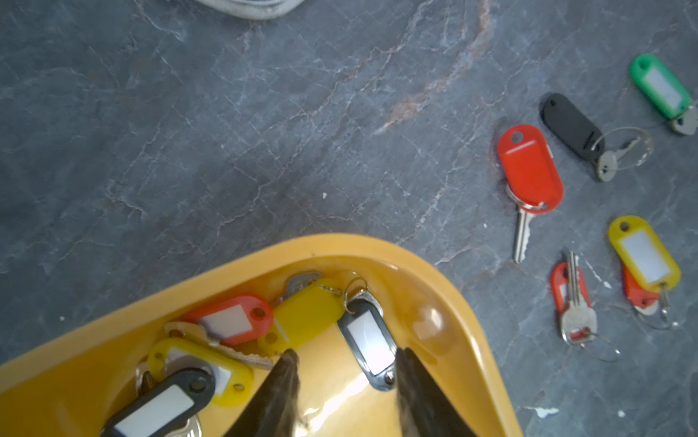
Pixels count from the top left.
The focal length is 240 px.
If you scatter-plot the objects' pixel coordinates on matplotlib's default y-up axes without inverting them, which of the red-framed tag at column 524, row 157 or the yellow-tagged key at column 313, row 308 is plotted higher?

The yellow-tagged key.

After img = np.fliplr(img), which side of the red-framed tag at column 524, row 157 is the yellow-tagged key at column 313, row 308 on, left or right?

Right.

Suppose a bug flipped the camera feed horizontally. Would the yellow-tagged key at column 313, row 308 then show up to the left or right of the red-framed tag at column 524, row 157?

Right.

